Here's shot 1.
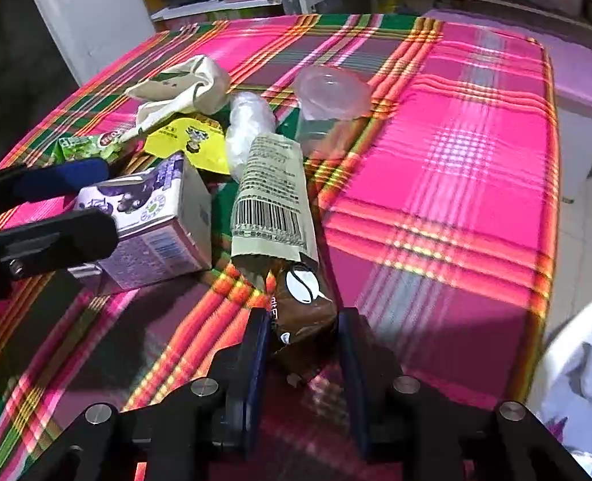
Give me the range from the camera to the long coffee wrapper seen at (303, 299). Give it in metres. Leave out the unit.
0.117
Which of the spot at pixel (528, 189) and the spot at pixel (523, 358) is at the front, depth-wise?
spot at pixel (523, 358)
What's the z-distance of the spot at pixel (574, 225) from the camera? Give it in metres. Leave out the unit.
0.664
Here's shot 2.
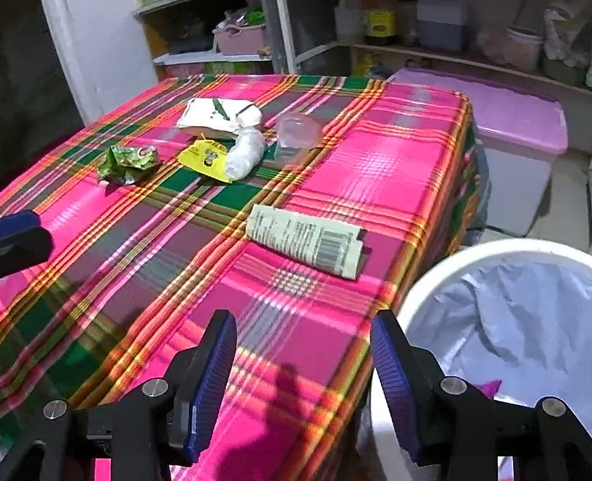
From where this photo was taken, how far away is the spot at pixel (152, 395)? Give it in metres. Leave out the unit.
0.071
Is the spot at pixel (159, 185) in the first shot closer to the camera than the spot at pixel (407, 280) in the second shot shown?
Yep.
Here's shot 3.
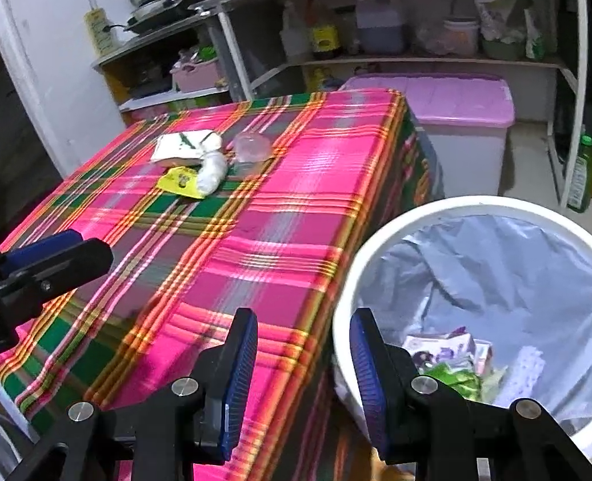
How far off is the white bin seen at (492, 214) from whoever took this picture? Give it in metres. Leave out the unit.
0.294
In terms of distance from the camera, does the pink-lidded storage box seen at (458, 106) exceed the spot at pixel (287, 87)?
Nope.
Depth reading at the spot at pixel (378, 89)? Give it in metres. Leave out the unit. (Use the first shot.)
0.226
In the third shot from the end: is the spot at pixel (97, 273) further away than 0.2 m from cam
Nope.
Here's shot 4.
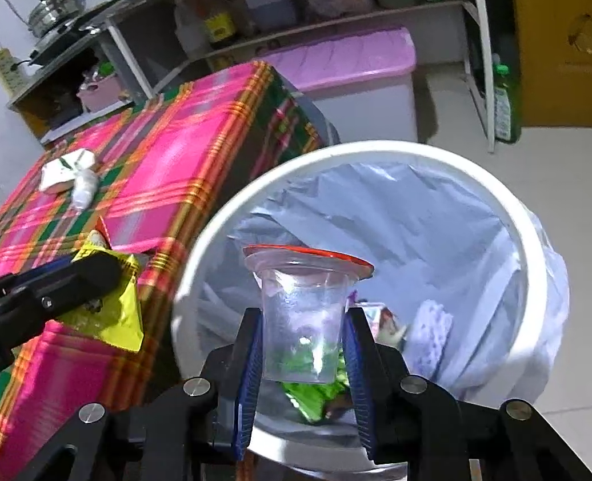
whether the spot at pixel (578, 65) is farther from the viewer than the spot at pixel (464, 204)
Yep.
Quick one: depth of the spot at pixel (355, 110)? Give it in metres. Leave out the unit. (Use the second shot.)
0.392
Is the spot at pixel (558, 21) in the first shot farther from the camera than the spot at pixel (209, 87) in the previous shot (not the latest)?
Nope.
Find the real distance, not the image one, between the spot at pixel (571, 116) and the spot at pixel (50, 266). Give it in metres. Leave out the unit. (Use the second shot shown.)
1.438
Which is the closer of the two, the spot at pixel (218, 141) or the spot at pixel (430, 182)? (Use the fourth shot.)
spot at pixel (430, 182)
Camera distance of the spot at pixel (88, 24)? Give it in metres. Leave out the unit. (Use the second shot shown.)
1.027
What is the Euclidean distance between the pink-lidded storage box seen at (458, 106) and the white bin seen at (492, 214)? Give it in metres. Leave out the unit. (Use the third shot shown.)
0.645
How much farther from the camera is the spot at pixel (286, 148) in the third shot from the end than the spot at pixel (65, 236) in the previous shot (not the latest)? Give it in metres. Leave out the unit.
0.137
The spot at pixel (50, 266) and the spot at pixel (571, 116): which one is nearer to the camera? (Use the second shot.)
spot at pixel (50, 266)
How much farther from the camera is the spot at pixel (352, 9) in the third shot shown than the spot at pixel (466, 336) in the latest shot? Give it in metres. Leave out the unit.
0.809
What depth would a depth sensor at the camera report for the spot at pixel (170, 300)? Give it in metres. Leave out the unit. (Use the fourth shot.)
0.231
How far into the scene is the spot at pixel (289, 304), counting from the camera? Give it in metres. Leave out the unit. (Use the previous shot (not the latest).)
0.234
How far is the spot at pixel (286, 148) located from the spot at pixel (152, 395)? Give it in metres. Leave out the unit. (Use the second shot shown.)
0.282
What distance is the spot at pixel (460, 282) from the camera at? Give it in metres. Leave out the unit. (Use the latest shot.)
0.254
